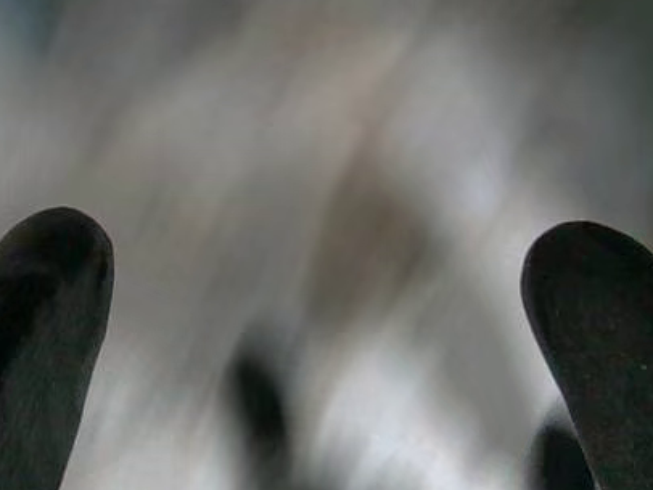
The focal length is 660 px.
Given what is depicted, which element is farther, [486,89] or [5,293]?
[486,89]

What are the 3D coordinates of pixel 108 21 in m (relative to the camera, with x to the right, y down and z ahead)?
(-0.257, -0.264, 0.743)

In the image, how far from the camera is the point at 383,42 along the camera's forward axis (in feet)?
2.480

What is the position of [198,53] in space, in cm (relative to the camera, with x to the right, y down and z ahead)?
(-14.7, -22.1, 73.6)

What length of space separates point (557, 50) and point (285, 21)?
0.331m

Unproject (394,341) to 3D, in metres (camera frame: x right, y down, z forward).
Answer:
(0.070, 0.099, 0.692)

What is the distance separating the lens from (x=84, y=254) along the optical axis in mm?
88

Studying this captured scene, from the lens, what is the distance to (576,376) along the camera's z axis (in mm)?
94

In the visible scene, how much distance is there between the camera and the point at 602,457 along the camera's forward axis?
8.7cm

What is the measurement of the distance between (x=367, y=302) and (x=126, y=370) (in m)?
0.256

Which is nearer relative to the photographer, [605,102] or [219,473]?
[219,473]

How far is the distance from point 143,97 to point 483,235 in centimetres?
40.8

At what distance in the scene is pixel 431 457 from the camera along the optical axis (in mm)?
693

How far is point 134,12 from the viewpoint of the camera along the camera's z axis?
29.33 inches

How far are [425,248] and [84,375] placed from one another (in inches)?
24.75

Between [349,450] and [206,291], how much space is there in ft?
0.716

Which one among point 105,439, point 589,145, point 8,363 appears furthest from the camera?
point 589,145

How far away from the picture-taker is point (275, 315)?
67.9 cm

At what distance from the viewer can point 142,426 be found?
0.665 meters

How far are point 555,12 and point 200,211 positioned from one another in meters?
0.497

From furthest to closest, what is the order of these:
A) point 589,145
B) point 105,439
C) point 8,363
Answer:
point 589,145 → point 105,439 → point 8,363

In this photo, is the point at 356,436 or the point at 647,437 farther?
the point at 356,436

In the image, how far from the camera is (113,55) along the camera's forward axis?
28.99 inches
